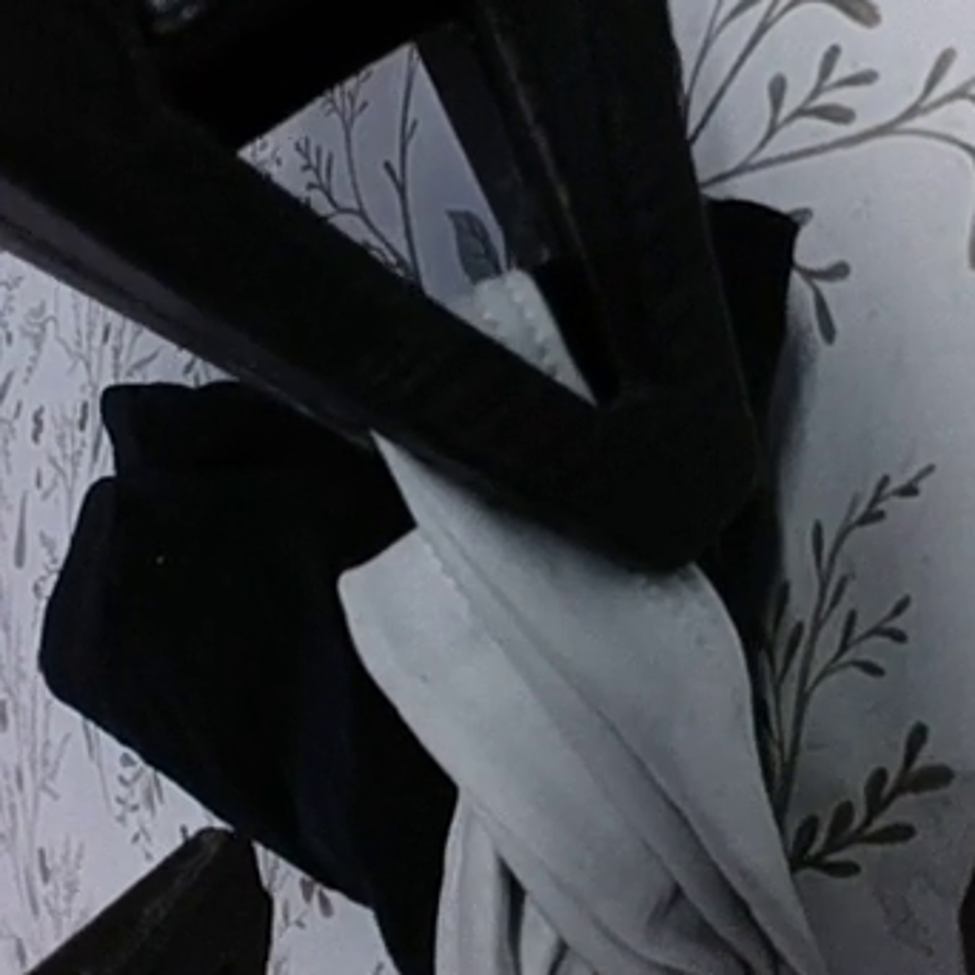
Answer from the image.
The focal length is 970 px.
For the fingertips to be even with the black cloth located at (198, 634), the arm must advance 8.0 cm.
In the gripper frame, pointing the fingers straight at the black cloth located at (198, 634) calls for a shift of 8.5 cm to the left and 3.4 cm down.
